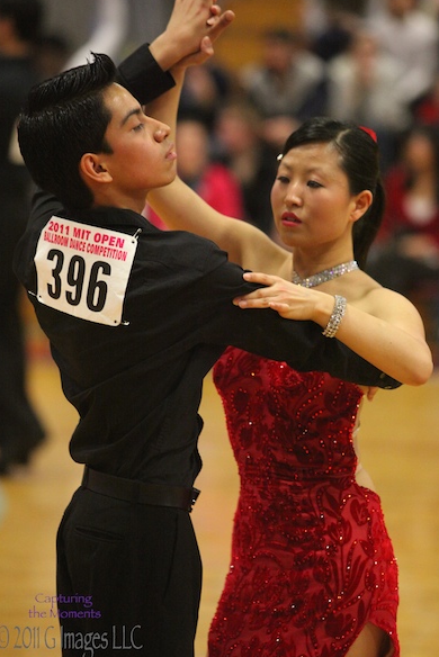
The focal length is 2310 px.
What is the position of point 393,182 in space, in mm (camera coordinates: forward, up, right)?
(17374, 1098, 1310)

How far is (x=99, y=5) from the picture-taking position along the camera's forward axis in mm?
23496

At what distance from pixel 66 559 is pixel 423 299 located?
1329cm

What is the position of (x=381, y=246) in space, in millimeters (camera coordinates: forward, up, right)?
(17107, 605, 1198)

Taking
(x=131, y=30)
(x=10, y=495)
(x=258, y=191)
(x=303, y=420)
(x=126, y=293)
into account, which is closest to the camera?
(x=126, y=293)

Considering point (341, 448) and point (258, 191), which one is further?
point (258, 191)

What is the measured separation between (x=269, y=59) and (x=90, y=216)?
50.3 feet

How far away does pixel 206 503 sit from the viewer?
11186mm

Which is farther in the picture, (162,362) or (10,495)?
(10,495)

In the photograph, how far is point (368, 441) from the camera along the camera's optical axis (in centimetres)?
1350

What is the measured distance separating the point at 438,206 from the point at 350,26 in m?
4.29

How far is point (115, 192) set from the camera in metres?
4.85

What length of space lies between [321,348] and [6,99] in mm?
6989

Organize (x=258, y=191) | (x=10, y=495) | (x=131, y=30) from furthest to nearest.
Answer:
(x=131, y=30) > (x=258, y=191) > (x=10, y=495)

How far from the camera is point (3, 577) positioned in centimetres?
920

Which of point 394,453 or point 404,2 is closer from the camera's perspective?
point 394,453

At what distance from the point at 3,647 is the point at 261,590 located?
257 centimetres

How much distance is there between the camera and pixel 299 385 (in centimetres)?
550

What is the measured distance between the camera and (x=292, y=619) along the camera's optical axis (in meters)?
5.49

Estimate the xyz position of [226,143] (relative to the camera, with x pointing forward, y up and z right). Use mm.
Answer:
(19301, 1549, 61)

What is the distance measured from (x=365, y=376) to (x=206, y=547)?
5.14 meters

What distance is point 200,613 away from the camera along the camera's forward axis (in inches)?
338

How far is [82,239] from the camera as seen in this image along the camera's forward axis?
186 inches
